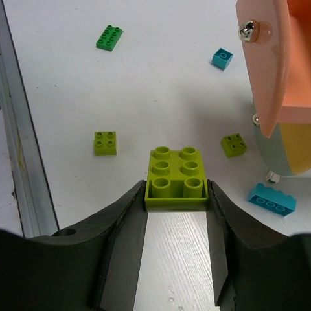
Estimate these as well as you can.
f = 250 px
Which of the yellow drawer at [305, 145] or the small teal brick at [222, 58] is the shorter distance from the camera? The yellow drawer
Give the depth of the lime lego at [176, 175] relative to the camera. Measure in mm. Around 136 millimeters
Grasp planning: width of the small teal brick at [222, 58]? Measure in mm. Around 36 millimeters
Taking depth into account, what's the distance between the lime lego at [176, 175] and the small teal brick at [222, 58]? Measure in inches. Around 17.6 inches
